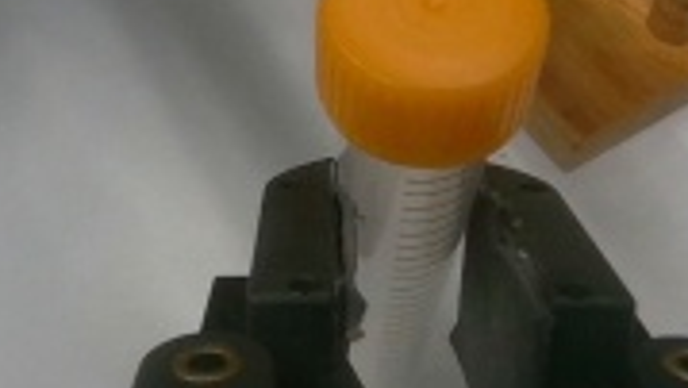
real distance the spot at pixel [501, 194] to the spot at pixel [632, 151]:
6 inches
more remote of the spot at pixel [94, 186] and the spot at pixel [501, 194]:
the spot at pixel [94, 186]
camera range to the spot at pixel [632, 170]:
9 inches
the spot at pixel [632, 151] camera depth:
9 inches
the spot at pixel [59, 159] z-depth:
10 inches
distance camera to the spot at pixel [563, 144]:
9 inches
